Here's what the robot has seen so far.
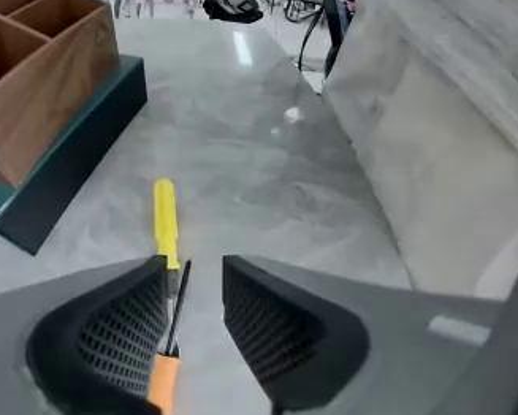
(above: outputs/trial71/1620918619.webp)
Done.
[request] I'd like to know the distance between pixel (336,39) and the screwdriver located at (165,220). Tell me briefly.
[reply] roughly 0.377 m
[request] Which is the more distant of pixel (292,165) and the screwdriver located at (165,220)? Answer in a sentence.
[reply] Pixel (292,165) sits farther back.
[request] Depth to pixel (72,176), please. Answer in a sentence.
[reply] That's 0.180 m.
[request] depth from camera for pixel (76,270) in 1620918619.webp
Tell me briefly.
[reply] Estimated at 0.173 m.
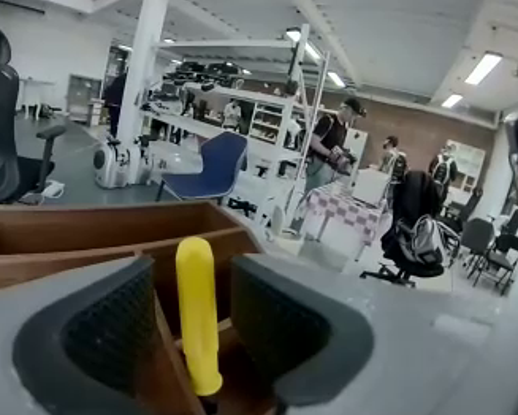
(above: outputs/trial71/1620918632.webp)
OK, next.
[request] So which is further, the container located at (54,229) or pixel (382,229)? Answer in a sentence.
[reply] Pixel (382,229) is further away.
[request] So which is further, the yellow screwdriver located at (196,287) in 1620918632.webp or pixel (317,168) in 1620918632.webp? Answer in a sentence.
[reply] Pixel (317,168) in 1620918632.webp is the more distant one.
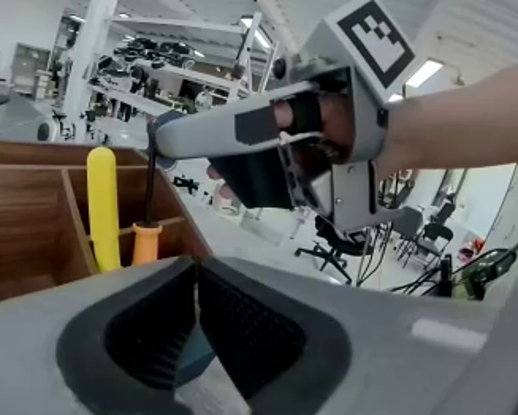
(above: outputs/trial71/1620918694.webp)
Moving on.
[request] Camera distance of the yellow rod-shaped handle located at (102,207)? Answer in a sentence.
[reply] Its depth is about 0.124 m.
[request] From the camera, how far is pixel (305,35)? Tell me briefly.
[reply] Close to 3.627 m.
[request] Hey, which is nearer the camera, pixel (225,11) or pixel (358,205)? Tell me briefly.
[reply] Pixel (358,205), by the look of it.
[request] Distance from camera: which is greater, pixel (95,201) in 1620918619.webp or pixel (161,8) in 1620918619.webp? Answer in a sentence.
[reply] I think pixel (161,8) in 1620918619.webp.
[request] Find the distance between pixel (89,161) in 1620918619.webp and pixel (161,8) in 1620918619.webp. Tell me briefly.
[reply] Best guess: 2.240 m.
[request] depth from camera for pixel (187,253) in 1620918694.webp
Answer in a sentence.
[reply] I'd estimate 0.206 m.
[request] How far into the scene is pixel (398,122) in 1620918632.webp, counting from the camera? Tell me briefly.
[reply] 5.400 m, roughly.
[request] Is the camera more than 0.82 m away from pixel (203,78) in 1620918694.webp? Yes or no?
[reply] yes
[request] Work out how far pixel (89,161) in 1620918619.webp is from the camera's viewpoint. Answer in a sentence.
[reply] It's about 0.200 m away.
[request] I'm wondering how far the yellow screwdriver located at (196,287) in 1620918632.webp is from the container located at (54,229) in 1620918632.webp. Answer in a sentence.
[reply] They're about 0.110 m apart.
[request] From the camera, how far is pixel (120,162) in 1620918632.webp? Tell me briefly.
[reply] Around 1.948 m.
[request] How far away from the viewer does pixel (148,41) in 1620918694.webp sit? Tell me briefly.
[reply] Roughly 1.849 m from the viewpoint.
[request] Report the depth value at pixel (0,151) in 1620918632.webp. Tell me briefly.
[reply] About 0.649 m.
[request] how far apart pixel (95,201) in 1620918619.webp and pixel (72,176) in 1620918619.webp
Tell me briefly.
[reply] Roughly 0.035 m.
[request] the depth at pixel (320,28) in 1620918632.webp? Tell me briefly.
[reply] 2.900 m from the camera.
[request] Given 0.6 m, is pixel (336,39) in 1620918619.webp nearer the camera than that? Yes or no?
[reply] yes
